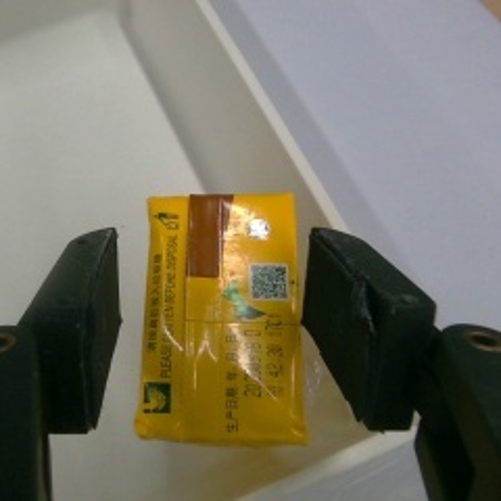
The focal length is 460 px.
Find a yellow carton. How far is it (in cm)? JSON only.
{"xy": [220, 389], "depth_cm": 10.5}
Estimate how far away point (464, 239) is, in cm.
22.7
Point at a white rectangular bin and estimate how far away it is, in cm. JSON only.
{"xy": [7, 115], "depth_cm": 26.7}
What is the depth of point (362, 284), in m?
0.08
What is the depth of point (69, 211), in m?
0.24
